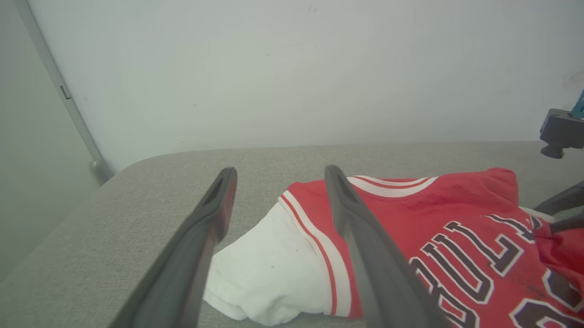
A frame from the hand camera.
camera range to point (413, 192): 10 inches.
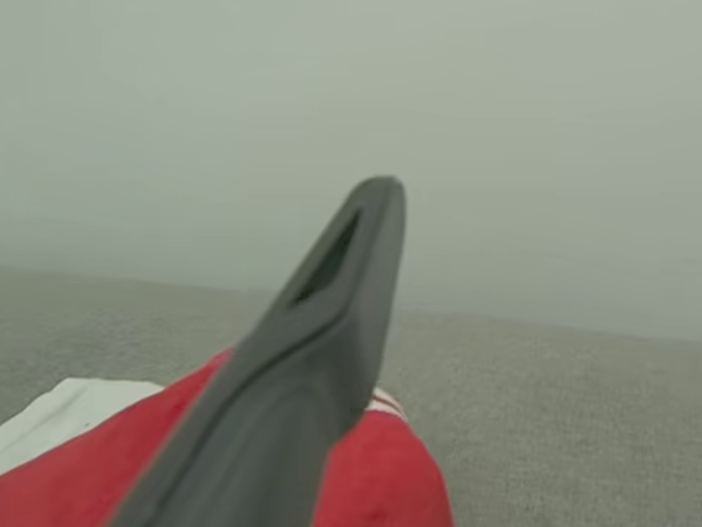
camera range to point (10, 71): 32 inches.
